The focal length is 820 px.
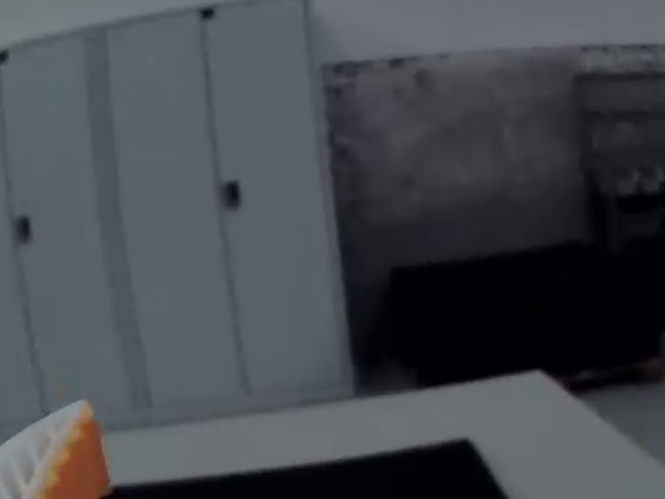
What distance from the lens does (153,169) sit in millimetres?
3493

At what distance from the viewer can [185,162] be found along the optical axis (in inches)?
137.52

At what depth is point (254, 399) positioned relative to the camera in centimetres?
366.4

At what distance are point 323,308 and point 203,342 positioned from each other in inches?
22.53

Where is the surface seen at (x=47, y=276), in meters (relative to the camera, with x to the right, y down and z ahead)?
(-1.329, 0.110, 3.549)

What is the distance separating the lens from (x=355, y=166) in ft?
13.331

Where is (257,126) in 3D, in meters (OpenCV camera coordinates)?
(-0.328, -0.533, 3.483)

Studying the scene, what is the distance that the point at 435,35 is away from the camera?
3.966m

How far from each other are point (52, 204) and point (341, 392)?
5.238 ft

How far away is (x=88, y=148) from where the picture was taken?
3.465 m

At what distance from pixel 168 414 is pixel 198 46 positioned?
1.681 metres

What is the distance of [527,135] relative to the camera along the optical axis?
4087mm

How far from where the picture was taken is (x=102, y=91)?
3.427 meters

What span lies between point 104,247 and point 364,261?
1.336 meters

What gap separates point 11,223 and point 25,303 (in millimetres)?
380

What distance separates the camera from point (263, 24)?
11.185 ft

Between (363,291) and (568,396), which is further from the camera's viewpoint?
(363,291)

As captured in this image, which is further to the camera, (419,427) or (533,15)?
(533,15)

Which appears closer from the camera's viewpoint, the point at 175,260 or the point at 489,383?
the point at 489,383

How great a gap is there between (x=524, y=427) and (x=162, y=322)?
9.313ft

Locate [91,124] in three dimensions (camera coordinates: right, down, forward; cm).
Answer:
(-108.8, -57.3, 345.3)
